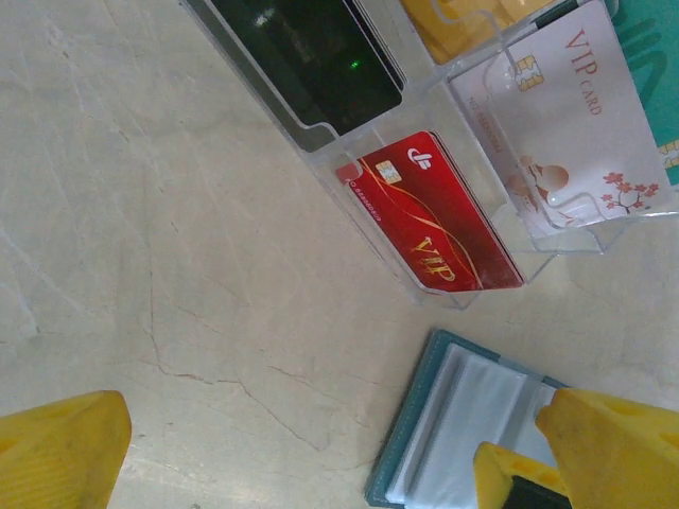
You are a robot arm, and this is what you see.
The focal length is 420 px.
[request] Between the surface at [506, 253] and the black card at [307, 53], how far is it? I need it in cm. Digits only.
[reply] 11.6
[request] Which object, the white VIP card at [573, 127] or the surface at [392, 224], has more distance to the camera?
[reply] surface at [392, 224]
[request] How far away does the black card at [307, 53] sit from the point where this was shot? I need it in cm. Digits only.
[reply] 15.2
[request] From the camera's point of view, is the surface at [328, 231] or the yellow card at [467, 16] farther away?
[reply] surface at [328, 231]
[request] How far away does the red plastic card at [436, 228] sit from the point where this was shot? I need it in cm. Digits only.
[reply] 18.9
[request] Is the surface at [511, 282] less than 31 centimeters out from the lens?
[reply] yes
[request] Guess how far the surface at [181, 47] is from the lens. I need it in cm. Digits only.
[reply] 16.4
